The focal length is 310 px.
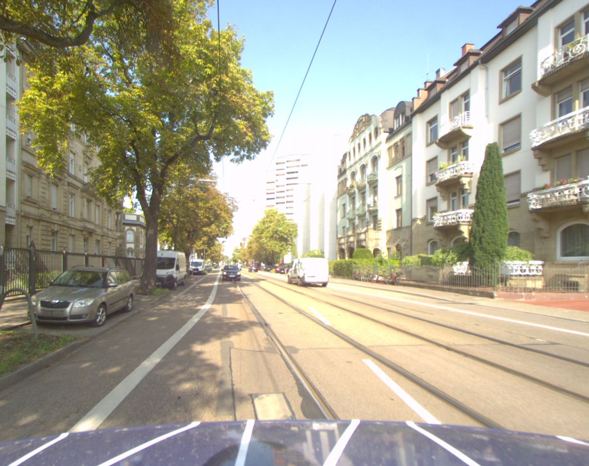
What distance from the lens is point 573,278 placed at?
1765cm

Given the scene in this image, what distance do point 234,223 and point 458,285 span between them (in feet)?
175

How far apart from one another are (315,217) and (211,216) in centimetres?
3653

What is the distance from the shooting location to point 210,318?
890cm

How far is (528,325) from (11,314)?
15.0 metres

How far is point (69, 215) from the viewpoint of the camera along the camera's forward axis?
25223 mm

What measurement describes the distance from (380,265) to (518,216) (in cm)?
1134

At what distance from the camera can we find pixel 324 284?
2003cm

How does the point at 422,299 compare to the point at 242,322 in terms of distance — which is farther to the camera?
the point at 422,299

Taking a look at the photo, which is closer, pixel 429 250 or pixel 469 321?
pixel 469 321

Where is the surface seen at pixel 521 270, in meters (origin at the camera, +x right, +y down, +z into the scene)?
(13.60, 2.41, 20.96)

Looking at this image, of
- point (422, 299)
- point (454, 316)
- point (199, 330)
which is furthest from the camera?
point (422, 299)

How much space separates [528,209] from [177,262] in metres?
21.5

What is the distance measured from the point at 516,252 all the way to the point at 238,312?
50.1 ft

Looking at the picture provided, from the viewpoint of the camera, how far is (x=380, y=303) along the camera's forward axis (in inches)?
533

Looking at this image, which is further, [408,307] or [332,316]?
[408,307]

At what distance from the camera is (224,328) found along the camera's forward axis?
7.53 meters

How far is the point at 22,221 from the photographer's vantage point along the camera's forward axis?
19.1 metres

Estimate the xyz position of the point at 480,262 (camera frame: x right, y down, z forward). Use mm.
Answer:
(8877, 1561, 16505)

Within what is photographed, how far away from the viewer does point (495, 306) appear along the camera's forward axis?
1390 cm

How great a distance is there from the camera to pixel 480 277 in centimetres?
1660

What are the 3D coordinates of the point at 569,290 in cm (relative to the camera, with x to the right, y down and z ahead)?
(1399, 311, 1801)

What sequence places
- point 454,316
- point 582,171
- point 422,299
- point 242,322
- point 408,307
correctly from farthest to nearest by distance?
point 582,171 → point 422,299 → point 408,307 → point 454,316 → point 242,322
